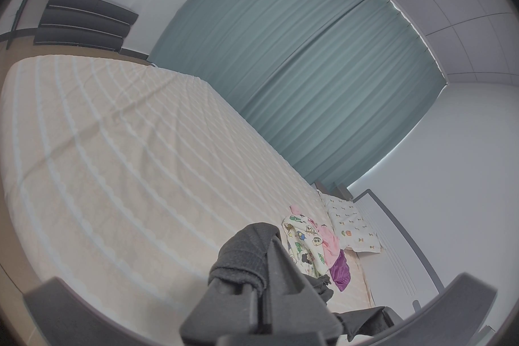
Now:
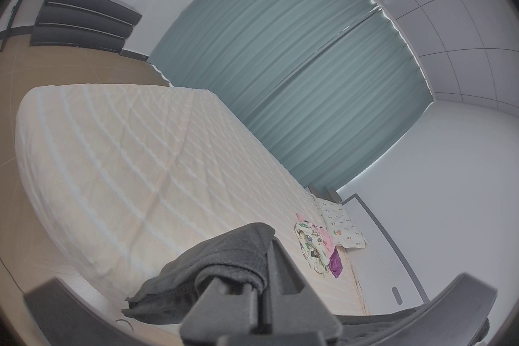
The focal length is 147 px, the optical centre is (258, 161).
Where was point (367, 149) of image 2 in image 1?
[379, 139]
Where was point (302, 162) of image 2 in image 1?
[306, 156]
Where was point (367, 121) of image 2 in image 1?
[377, 107]
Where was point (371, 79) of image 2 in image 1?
[377, 61]
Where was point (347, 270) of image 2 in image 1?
[357, 280]
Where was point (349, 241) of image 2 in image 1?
[361, 244]
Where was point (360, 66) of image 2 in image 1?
[363, 48]
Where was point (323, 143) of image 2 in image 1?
[329, 133]
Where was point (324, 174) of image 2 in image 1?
[332, 169]
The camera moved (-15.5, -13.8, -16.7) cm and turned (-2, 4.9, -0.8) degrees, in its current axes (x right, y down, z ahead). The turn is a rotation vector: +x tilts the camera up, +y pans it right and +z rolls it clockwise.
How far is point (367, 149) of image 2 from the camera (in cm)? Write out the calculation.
In image 1: (379, 139)
Lens distortion: too large to triangulate
Depth ≈ 176.9 cm
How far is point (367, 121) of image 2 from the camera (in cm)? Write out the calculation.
In image 1: (377, 107)
Lens distortion: too large to triangulate
Depth ≈ 163.3 cm
